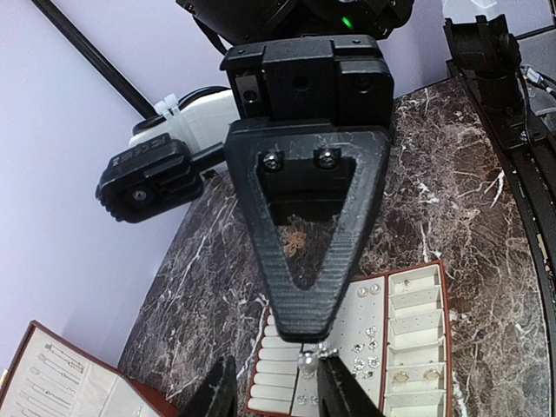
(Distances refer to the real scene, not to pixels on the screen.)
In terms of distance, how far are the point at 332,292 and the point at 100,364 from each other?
1.544 ft

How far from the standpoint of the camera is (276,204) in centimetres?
13.0

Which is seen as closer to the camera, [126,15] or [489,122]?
[489,122]

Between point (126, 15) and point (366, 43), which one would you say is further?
point (126, 15)

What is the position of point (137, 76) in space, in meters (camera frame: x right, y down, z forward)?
(-0.368, -0.368, 0.715)

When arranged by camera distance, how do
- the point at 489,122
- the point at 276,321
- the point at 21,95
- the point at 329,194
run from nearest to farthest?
the point at 276,321 < the point at 329,194 < the point at 489,122 < the point at 21,95

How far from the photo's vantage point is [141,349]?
506mm

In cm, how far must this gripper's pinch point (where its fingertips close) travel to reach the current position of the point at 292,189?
7.0

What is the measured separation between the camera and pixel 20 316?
414 millimetres

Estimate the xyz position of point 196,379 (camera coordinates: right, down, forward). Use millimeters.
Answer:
(-107, 245, 375)

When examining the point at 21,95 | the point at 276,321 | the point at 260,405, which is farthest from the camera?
the point at 21,95

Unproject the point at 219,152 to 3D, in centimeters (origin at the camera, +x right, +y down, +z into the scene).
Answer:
(-2.5, -2.8, 14.5)

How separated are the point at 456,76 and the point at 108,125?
81.1 cm

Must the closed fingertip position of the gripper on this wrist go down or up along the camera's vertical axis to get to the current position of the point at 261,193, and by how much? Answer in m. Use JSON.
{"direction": "up", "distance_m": 0.060}

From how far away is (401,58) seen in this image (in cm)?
51.2

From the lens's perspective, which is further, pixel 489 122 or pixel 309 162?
pixel 489 122

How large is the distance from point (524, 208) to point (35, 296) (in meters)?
0.796

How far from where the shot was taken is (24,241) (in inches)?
18.20

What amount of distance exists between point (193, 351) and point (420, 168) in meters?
0.431

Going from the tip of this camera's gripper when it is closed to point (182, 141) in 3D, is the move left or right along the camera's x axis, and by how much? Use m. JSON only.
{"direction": "left", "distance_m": 0.047}

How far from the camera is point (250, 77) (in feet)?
0.368

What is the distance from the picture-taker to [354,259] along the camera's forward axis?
0.093 m

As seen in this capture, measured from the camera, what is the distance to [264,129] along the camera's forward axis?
11.9 centimetres

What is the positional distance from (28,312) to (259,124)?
0.616 m

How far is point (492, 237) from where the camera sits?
25.0 centimetres

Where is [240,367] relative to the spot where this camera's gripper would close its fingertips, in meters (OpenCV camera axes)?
(-0.042, 0.150, 0.255)

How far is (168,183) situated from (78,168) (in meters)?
0.611
